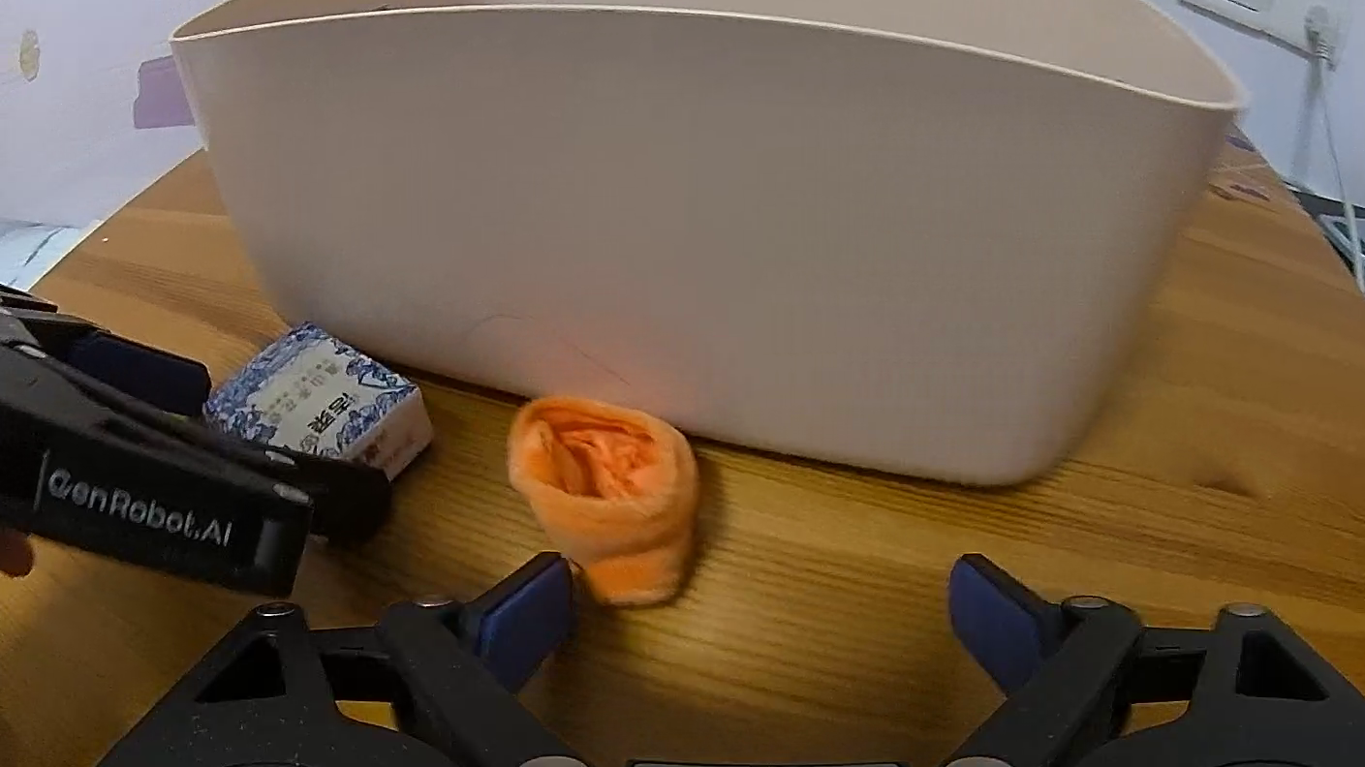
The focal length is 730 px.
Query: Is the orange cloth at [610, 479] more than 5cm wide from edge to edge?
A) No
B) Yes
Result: A
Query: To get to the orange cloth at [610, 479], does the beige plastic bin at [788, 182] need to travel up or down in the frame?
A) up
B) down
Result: B
